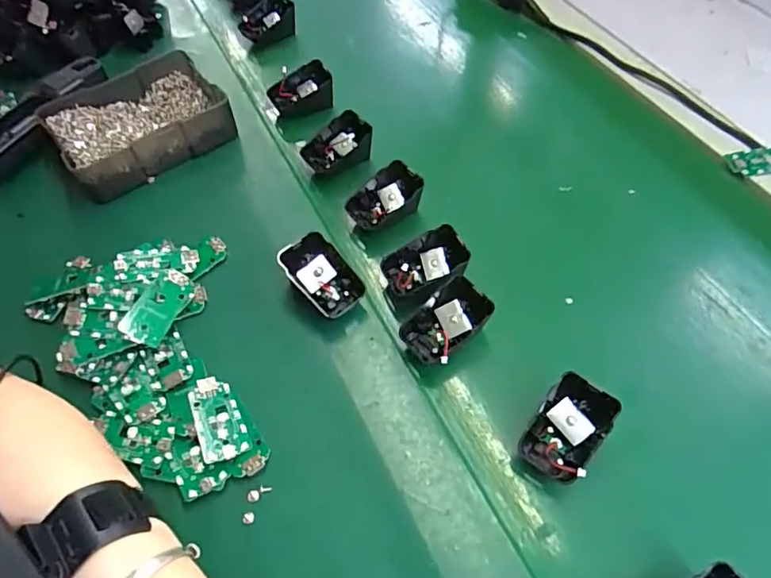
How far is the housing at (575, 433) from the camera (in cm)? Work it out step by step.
Endpoints: (595, 386), (539, 477)
True size ≈ 7.3 cm
Apparent size = √((595 - 539)² + (477 - 386)²) = 107 px
Focal length ≈ 530 px
Distance from the camera = focal length × true size / apparent size = 530 × 7.3 / 107 = 36.2 cm
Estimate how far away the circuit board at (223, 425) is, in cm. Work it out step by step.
Endpoints: (207, 376), (230, 460)
True size ≈ 6.2 cm
Apparent size = √((230 - 207)² + (460 - 376)²) = 87 px
Distance from the camera = focal length × true size / apparent size = 530 × 6.2 / 87 = 37.8 cm
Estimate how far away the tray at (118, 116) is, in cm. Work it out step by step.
Endpoints: (62, 162), (217, 85)
True size ≈ 17.7 cm
Apparent size = √((217 - 62)² + (162 - 85)²) = 173 px
Distance from the camera = focal length × true size / apparent size = 530 × 17.7 / 173 = 54.2 cm
